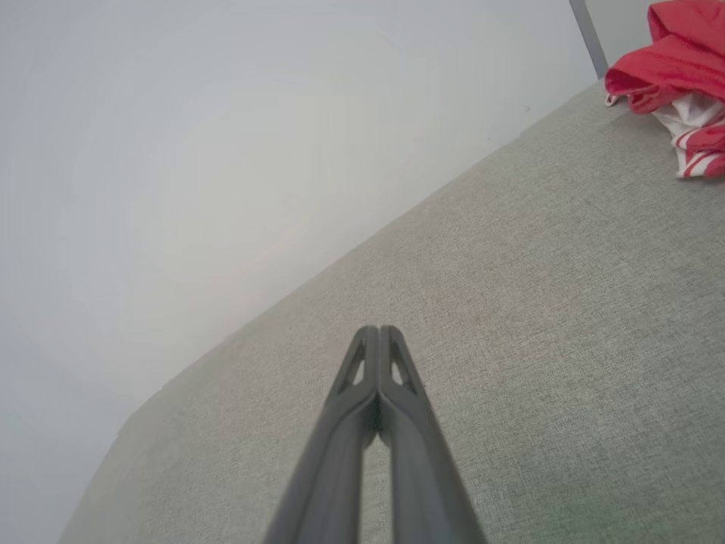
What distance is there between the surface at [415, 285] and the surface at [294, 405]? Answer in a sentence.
The surface at [415, 285] and the surface at [294, 405] are 13.6 centimetres apart.
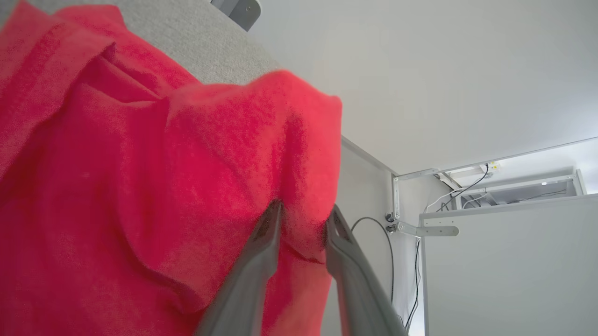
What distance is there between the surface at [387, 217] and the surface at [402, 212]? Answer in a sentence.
The surface at [387, 217] and the surface at [402, 212] are 6.4 centimetres apart.
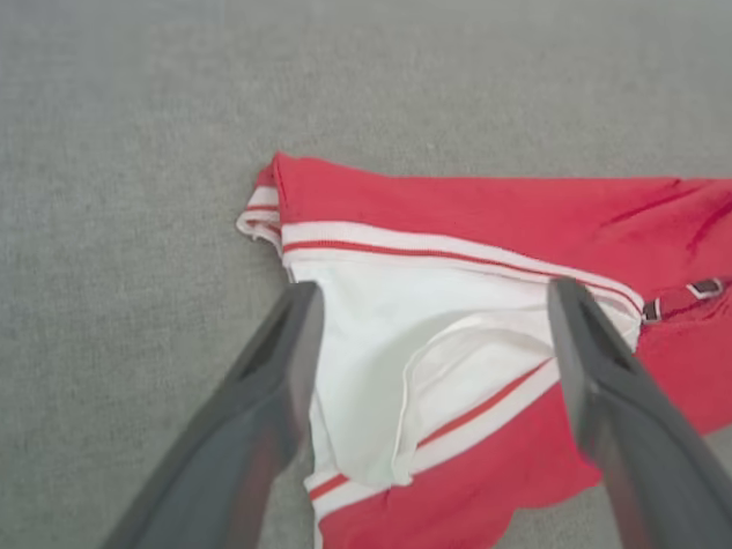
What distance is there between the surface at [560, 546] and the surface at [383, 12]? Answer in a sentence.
The surface at [560, 546] and the surface at [383, 12] are 31.2 centimetres apart.
